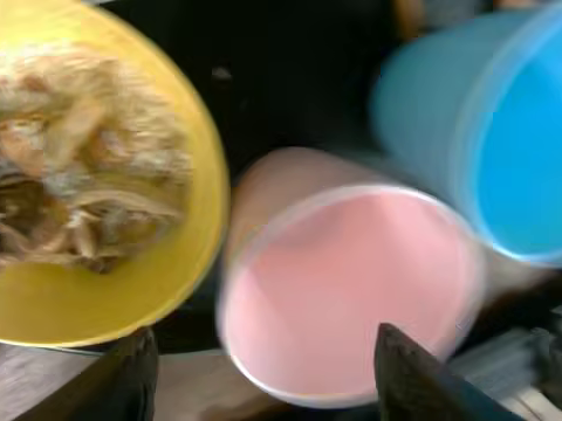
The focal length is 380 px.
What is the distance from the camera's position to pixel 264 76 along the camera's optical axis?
0.563 ft

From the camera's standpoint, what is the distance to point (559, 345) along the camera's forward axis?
25.2cm

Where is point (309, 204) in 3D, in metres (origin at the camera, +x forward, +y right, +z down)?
(0.104, 0.008, -0.002)

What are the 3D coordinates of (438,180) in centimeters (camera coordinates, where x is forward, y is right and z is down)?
(11.9, 4.9, -0.9)

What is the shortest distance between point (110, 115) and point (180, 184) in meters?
0.039

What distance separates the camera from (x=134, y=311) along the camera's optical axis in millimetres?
146

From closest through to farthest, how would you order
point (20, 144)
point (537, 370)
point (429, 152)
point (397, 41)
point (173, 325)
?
point (429, 152), point (20, 144), point (397, 41), point (173, 325), point (537, 370)

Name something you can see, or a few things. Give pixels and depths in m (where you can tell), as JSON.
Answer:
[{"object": "adjacent round yellow bowl", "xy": [68, 318], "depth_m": 0.149}, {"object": "small pink cup", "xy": [351, 281]}]

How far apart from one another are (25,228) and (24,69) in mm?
61

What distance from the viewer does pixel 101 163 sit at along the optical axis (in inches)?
6.07

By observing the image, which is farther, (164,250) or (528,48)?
(164,250)

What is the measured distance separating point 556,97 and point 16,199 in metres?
0.208

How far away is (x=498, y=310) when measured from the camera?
0.841ft

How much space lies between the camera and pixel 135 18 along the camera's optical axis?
0.500 ft

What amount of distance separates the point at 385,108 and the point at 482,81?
0.063 m

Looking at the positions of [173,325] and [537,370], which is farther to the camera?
[537,370]

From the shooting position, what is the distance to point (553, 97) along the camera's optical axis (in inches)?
5.55

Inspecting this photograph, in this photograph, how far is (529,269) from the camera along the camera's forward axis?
0.251 metres
